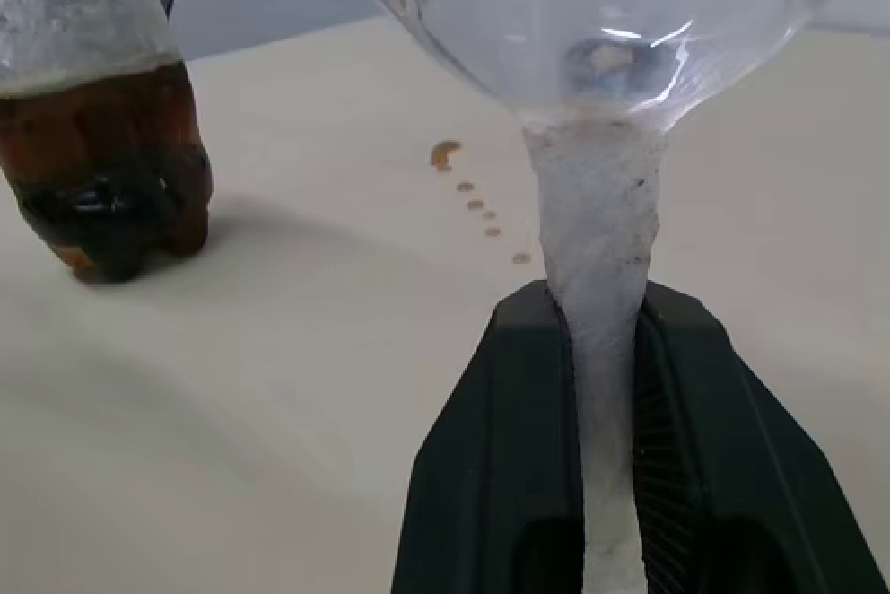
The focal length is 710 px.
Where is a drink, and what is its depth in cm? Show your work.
Location: (104, 162)
Edge pixels: (80, 82), (128, 278)
Span in the image = √((128 − 80)² + (278 − 82)²) = 202 px
True span ≈ 7.2 cm
Depth = focal length × true span ÷ span in the image = 710 × 7.2 ÷ 202 = 25.3 cm
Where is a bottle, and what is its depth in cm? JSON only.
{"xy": [65, 42], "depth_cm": 22.2}
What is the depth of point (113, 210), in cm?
24.8
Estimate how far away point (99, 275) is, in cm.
26.2
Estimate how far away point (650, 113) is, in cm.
9.0
